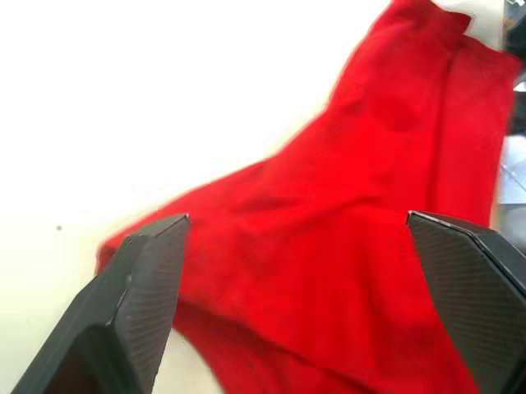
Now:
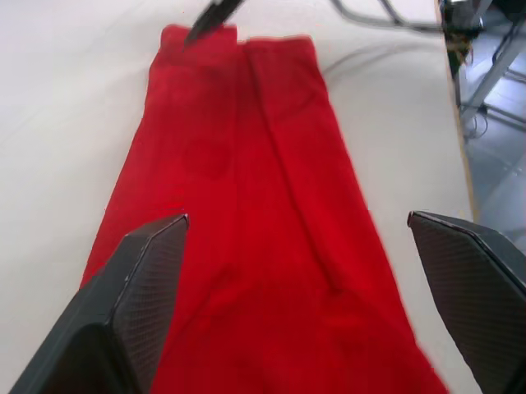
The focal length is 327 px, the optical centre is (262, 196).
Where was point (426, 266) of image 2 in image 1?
on the gripper
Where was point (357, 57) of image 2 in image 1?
out of view
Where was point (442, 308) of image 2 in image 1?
on the gripper
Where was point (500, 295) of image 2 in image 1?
on the gripper
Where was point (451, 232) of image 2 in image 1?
on the gripper
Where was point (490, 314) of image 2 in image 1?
on the gripper
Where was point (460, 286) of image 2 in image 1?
on the gripper
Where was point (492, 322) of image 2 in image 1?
on the gripper
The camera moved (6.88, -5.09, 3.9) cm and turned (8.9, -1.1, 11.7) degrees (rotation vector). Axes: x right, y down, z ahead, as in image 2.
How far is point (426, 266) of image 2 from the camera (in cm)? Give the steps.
In image 1: it moves with the camera, so can't triangulate
Depth by eye: about 9.1 cm
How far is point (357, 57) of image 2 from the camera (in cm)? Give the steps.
In image 1: out of view, so can't triangulate
Depth by eye: about 35.4 cm
